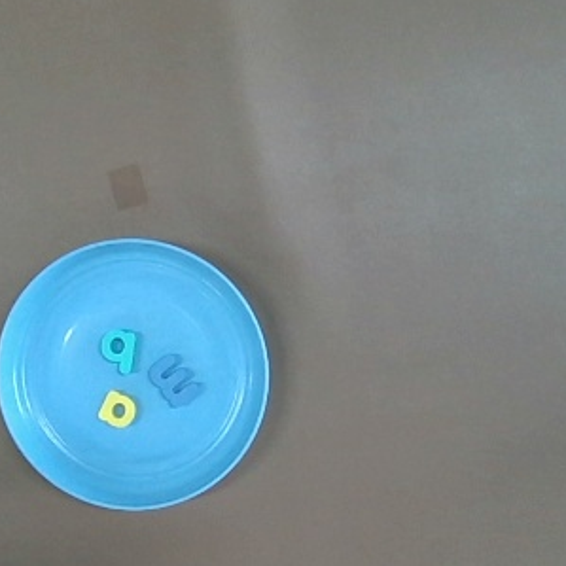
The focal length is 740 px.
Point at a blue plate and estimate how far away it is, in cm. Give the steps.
Location: (133, 368)
Edges: (132, 239), (132, 510)
Apparent size = 510 - 239 = 271 px
Physical size ≈ 19.8 cm
Depth = focal length * physical size / apparent size = 740 * 19.8 / 271 = 54.1 cm
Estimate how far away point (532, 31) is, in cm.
52.5
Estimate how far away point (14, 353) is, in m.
0.53
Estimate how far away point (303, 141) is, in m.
0.54
